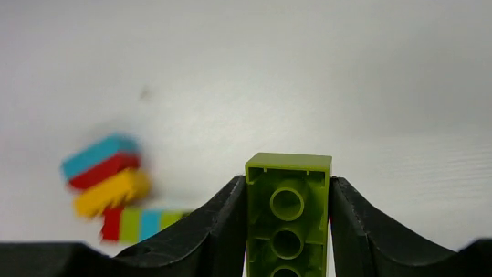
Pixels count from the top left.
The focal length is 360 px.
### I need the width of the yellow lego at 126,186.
26 millimetres

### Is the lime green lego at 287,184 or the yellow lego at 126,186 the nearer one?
the lime green lego

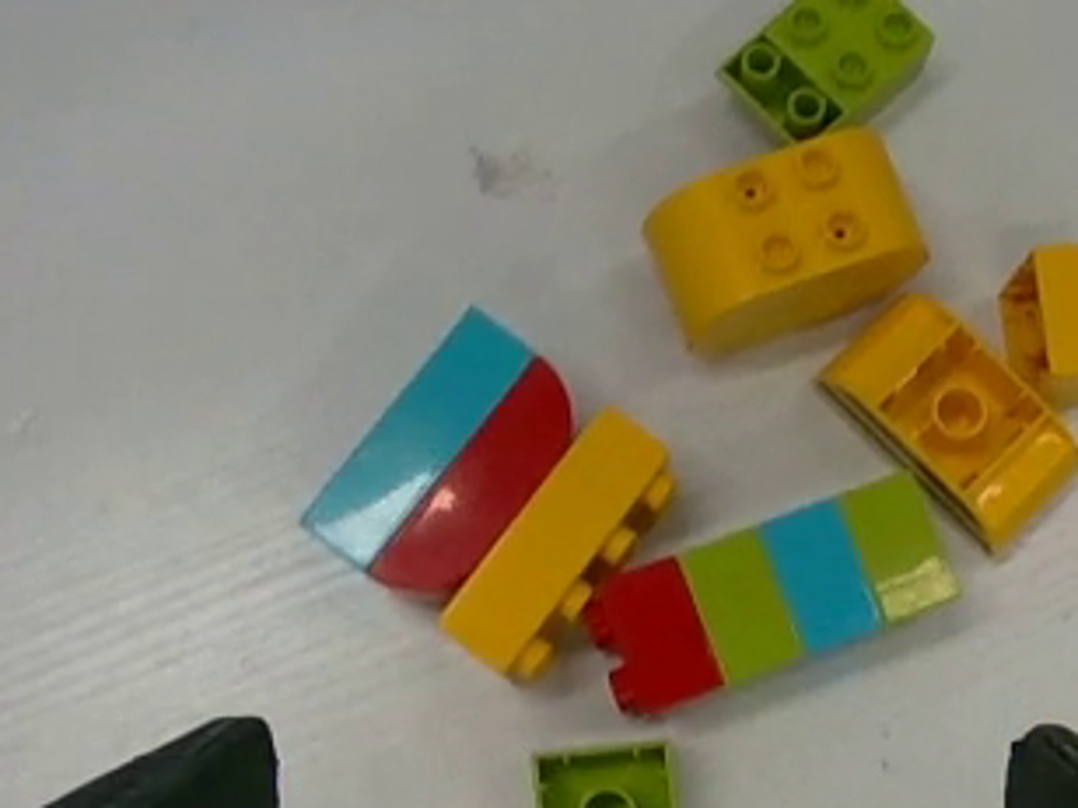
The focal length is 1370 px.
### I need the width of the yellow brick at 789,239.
59 millimetres

